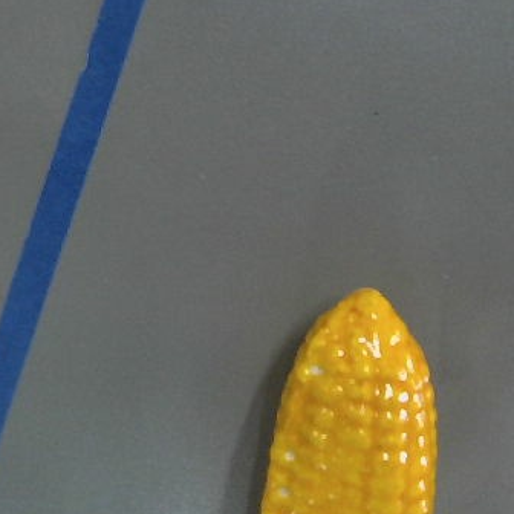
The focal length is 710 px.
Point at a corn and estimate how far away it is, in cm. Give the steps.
Position in the image: (352, 453)
Edge pixels: (279, 409), (433, 409)
Size in pixels = 433 - 279 = 154 px
Real size ≈ 3.6 cm
Distance = focal length · real size / size in pixels = 710 · 3.6 / 154 = 16.6 cm
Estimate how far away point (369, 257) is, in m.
0.19
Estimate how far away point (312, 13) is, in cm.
18.0
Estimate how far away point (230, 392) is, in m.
0.19
